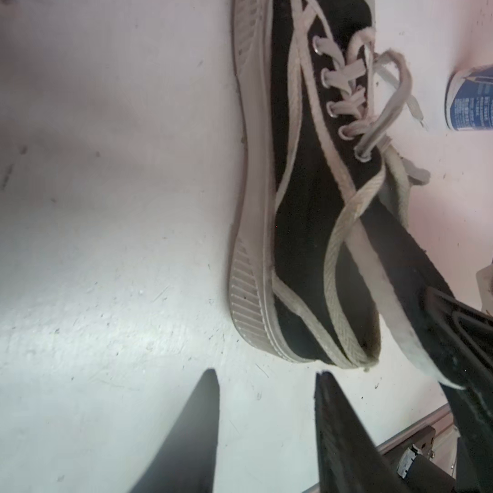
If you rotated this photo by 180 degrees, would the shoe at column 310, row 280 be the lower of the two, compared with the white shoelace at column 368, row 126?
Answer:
No
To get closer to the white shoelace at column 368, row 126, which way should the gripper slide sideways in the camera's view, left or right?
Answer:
Right
